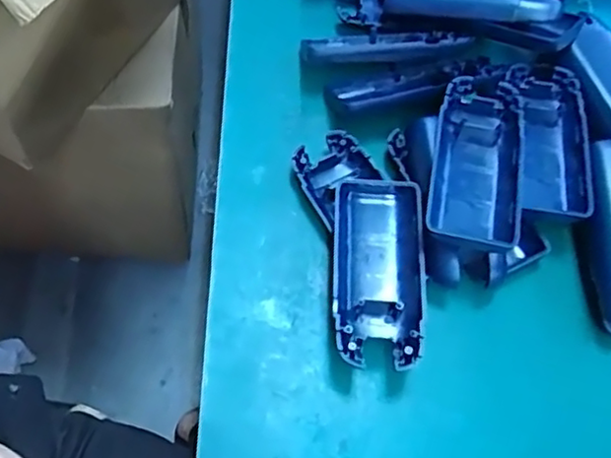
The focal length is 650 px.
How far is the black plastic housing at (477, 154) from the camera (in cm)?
35.6
